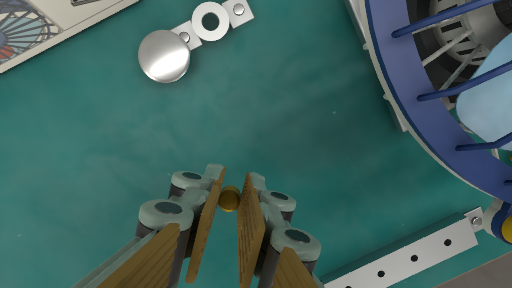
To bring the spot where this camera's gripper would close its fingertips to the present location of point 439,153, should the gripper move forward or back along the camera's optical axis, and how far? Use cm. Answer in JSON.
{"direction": "back", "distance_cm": 5.2}

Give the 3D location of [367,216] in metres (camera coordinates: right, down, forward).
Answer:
(0.112, 0.073, 0.304)

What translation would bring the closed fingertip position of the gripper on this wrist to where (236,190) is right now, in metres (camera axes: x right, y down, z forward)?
(0.003, -0.004, 0.019)

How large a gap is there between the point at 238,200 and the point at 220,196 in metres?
0.013

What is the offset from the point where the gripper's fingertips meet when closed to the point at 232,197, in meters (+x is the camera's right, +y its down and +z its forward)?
(0.000, 0.000, 0.013)

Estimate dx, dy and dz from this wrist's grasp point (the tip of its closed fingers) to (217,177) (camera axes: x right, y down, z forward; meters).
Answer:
(-0.006, -0.017, -0.015)

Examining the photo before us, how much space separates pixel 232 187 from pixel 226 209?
1.6 centimetres

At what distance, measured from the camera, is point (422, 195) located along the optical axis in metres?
0.303

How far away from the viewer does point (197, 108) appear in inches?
11.06

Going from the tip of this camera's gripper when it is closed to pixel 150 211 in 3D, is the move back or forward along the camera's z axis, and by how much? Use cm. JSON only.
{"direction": "back", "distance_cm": 8.3}

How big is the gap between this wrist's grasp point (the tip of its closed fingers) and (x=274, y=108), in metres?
0.117

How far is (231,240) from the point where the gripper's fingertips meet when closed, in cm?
12.2

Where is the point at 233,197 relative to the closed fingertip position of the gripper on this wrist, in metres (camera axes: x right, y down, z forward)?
(0.001, 0.000, 0.013)

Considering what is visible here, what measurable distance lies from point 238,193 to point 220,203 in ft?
0.047

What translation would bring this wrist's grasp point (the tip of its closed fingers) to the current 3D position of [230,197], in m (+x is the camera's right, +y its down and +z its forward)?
(-0.001, 0.000, 0.013)

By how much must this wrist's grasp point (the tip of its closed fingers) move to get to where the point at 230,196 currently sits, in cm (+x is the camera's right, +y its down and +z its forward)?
(-0.1, 0.0, 1.3)

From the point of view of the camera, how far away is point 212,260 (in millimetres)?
305

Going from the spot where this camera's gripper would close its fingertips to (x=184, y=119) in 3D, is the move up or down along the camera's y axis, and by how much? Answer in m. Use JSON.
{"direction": "up", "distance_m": 0.060}

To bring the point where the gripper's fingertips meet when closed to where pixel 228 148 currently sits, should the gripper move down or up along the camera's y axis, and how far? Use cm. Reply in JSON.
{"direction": "up", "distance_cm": 3.2}

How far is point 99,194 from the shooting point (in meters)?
0.290
